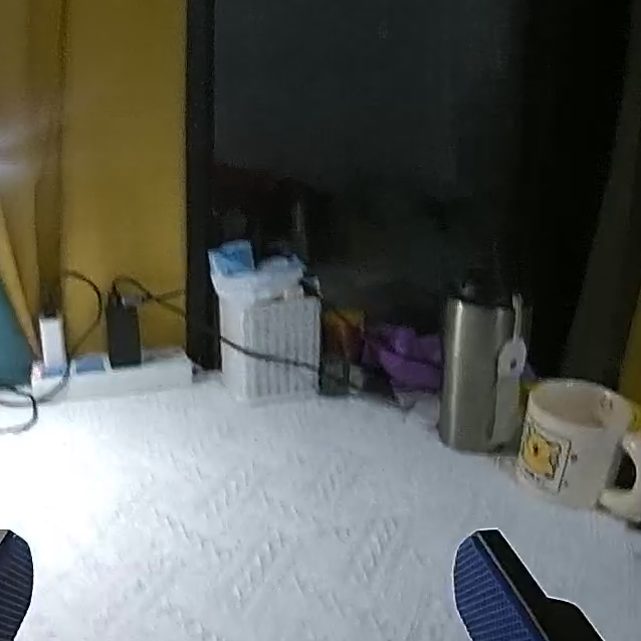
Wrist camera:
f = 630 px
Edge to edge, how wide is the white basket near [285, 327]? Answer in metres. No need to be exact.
roughly 0.11 m

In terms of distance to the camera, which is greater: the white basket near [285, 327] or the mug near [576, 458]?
the white basket

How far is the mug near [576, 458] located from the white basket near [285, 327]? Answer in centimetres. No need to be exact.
roughly 33 cm

